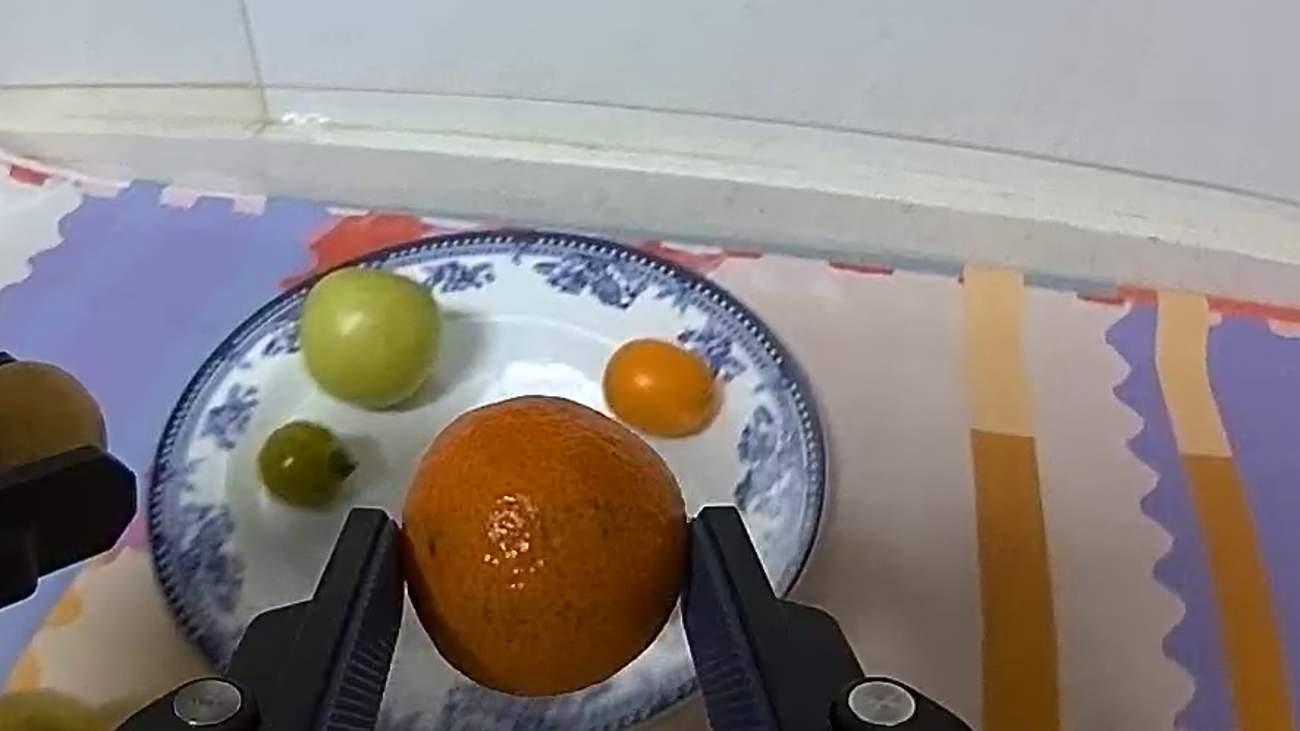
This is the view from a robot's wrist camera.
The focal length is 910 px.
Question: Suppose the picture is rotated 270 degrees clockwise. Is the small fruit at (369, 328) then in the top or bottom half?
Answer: Bottom

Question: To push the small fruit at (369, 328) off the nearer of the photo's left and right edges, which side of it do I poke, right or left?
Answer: Right

